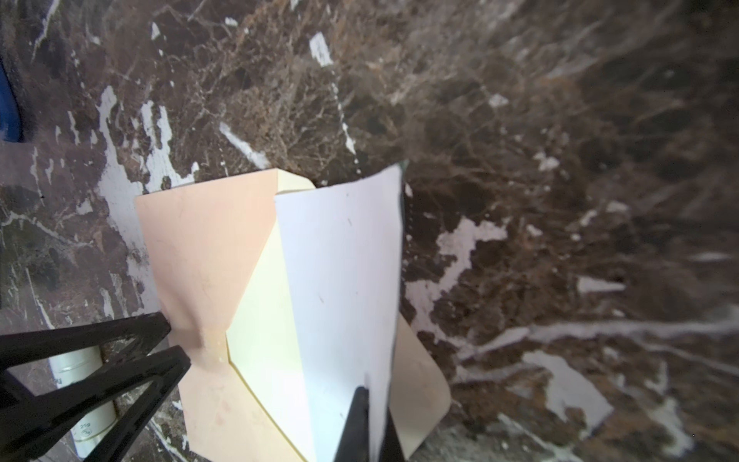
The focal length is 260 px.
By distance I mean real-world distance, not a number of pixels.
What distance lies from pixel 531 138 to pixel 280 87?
8.9cm

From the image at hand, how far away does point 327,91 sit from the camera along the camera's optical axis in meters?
0.093

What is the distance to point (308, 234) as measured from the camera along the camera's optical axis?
0.349 feet

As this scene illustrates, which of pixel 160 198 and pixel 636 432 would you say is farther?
pixel 160 198

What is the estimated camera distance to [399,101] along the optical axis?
0.275 ft

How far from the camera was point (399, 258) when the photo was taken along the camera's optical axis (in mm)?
93

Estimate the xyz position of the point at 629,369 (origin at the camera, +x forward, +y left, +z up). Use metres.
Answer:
(0.072, -0.073, -0.036)

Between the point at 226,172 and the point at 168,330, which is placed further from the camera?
the point at 168,330

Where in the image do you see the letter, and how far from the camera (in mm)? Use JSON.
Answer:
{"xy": [340, 280], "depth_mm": 103}

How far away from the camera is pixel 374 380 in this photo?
100mm

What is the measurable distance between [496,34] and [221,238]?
13.3cm

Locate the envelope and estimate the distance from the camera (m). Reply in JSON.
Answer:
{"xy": [200, 247], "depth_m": 0.136}

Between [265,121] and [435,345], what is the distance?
0.106 metres

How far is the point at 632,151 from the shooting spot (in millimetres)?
64

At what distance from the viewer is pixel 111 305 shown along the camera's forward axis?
0.629 feet

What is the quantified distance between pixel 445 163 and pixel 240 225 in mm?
95

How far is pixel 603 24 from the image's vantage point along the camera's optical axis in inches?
2.44

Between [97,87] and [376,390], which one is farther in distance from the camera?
[97,87]

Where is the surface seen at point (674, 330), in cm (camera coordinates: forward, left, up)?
(6.7, -7.9, -2.4)
